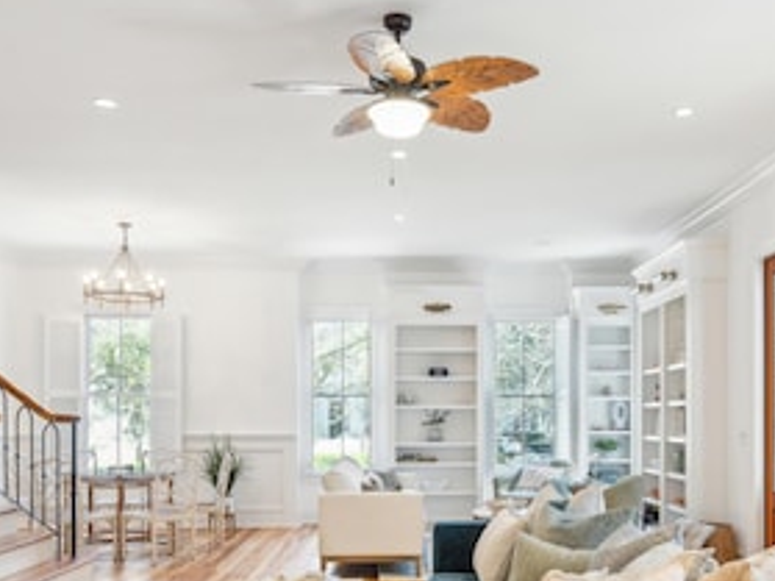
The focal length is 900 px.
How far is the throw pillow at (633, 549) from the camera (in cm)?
310.0
